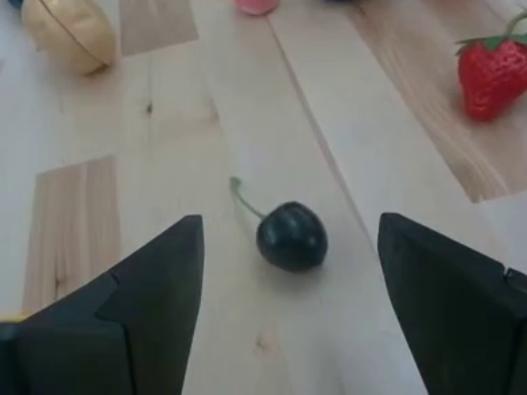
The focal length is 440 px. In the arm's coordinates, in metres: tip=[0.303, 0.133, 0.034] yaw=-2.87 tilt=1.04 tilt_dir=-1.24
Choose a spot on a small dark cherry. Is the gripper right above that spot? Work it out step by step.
Small dark cherry: at (289, 235)
Where the gripper would land: (295, 310)
Error right in the image: about -0.001 m
Error up in the image: about 0.019 m
Image right, in the arm's axes = (cos(yaw), sin(yaw)) = (cos(-2.87), sin(-2.87)) = (-0.963, -0.268)
Image up, in the arm's axes = (-sin(yaw), cos(yaw)) = (0.268, -0.963)
Move = error right * image right + error up * image up = -0.001 * (-0.963, -0.268) + 0.019 * (0.268, -0.963) = (0.006, -0.018) m
Goal = tip + move = (0.303, 0.133) + (0.006, -0.018) = (0.309, 0.115) m
Length of the move = sqrt(0.006^2 + (-0.018)^2) = 0.019 m
Lined up (within 0.02 m)? 0.019 < 0.02, so yes
